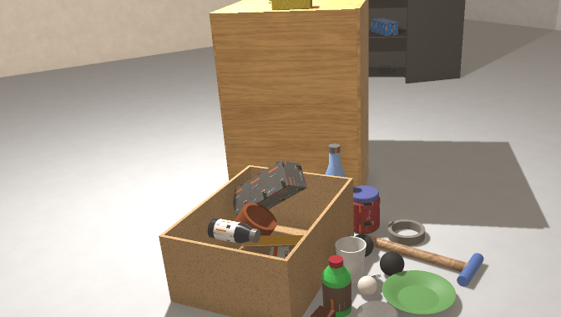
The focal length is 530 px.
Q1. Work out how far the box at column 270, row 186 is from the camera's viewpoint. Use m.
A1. Approximately 1.30 m

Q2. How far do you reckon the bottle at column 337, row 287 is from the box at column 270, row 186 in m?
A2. Approximately 0.33 m

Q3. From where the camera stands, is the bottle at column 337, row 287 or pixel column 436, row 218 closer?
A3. The bottle at column 337, row 287

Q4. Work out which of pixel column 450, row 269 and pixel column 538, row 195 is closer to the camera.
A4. Pixel column 450, row 269

